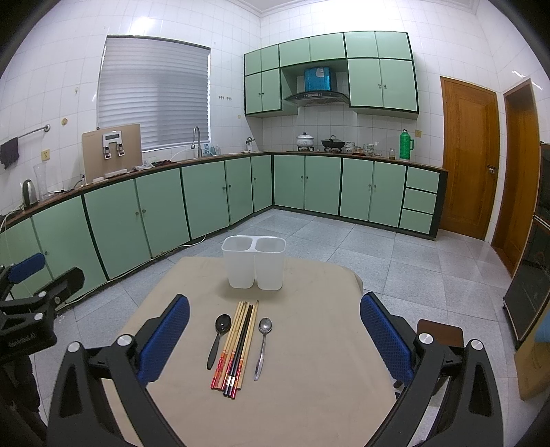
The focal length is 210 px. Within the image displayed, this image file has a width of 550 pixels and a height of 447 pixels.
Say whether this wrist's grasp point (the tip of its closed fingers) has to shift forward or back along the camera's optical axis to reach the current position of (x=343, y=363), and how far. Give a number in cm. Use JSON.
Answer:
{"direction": "forward", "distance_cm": 19.1}

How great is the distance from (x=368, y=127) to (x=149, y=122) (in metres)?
2.580

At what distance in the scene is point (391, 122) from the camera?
209.1 cm

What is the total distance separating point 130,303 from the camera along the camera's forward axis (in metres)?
1.116

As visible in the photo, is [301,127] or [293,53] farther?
[301,127]

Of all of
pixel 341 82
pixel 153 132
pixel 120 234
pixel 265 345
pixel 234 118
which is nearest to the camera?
pixel 265 345

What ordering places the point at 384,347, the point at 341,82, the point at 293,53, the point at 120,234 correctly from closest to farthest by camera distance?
the point at 384,347 < the point at 120,234 < the point at 293,53 < the point at 341,82

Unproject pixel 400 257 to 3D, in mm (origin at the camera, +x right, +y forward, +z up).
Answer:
(1095, 1601, -199)

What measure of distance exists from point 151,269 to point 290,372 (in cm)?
157.1

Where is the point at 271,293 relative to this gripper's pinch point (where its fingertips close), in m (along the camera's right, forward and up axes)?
(-0.011, 0.393, -0.112)

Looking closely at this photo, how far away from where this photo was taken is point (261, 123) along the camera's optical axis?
10.090ft

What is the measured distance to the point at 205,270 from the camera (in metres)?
0.618

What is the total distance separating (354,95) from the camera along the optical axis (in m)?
1.853

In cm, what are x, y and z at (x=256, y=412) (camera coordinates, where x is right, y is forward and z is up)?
(-2.9, 23.8, -27.5)

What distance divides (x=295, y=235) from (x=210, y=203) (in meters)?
0.894

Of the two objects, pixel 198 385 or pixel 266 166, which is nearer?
pixel 198 385

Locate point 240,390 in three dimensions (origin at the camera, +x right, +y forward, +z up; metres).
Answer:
(-0.057, 0.277, -0.258)

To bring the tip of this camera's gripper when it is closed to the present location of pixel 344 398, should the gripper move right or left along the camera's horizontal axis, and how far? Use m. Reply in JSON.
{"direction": "right", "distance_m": 0.111}

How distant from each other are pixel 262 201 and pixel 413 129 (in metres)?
2.189

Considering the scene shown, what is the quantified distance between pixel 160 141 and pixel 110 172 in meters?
0.785

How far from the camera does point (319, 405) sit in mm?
247

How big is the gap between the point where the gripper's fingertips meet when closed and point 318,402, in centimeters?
26.9

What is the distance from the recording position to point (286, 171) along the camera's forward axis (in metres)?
2.622

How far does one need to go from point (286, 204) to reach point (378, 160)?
1338 millimetres

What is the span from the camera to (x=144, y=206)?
1.398 m

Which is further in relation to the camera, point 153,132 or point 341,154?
point 341,154

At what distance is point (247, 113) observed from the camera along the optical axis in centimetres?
272.6
